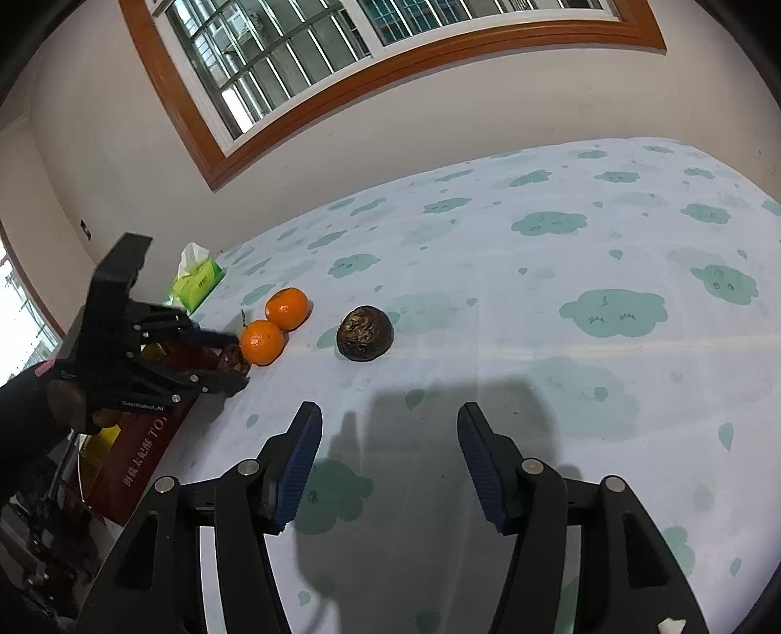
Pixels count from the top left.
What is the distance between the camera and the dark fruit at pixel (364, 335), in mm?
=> 188
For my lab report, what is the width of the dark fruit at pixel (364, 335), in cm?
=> 4
